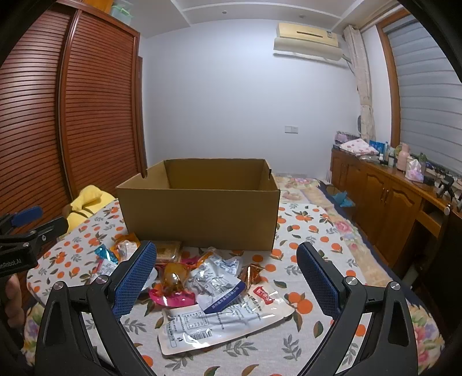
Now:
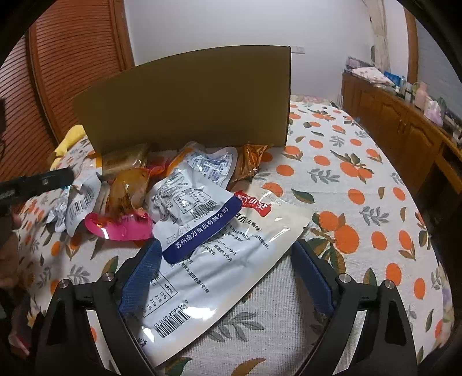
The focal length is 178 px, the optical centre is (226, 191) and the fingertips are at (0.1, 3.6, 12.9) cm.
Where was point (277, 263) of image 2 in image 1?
[265, 328]
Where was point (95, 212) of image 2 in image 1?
[154, 288]
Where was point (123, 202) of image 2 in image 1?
[177, 285]
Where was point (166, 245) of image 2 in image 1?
[205, 307]
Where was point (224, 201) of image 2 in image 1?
[236, 283]
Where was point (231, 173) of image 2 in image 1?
[238, 272]
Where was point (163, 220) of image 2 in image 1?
[202, 294]
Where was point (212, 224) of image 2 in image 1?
[230, 295]
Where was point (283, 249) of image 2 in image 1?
[268, 323]
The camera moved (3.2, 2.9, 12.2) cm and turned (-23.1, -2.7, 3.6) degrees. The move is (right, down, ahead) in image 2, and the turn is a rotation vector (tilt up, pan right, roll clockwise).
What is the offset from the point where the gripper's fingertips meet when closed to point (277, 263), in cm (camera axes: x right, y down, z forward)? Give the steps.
Match in image 1: (265, 328)
Lens distortion: too large to triangulate
Depth ≈ 11.3 cm
Right of the camera ≈ 3.6 cm
Down from the camera ≈ 5.0 cm
From the fingertips = (right, down, depth) − fingertips = (3.6, 5.0, 11.3) − (0.1, 3.6, 12.9) = (3.5, 1.4, -1.6) cm
Would closing now pinch that exact spot? maybe
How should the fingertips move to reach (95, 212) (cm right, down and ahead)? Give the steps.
Match in image 1: (154, 288)
Lens distortion: too large to triangulate
Depth ≈ 13.2 cm
Right of the camera ≈ -12.2 cm
Down from the camera ≈ 1.9 cm
From the fingertips = (right, down, depth) − fingertips = (-12.2, 1.9, 13.2) − (0.1, 3.6, 12.9) = (-12.3, -1.7, 0.3) cm
Would closing now pinch that exact spot? no
